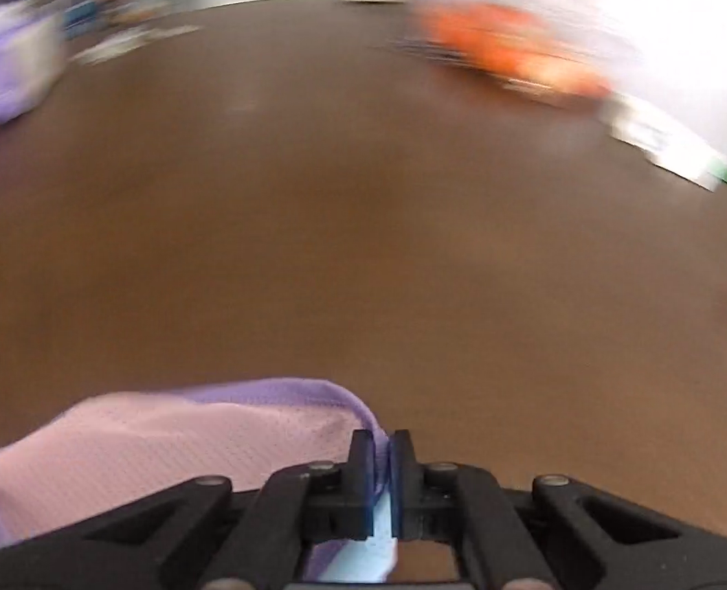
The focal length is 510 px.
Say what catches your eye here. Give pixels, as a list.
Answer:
- garment (162,450)

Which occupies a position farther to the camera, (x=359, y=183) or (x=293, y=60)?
(x=293, y=60)

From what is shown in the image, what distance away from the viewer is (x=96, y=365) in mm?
180

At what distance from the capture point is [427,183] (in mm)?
285

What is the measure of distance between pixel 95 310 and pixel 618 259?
0.27 m

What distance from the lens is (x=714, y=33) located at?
38.2cm

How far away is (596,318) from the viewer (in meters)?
0.23

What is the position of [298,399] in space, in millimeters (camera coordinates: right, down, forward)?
(-20, 31, 150)

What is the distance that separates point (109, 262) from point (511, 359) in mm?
186

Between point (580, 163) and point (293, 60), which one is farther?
point (293, 60)

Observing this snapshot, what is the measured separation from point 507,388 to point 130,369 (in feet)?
0.48

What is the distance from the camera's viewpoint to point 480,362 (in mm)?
201

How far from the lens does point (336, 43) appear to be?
17.20 inches

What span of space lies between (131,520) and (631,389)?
20.2cm

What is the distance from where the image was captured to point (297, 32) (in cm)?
45.5

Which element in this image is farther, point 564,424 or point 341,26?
point 341,26

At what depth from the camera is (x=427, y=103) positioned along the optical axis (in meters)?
0.36

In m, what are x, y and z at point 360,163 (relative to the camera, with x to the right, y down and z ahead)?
(-0.002, -0.077, 0.292)
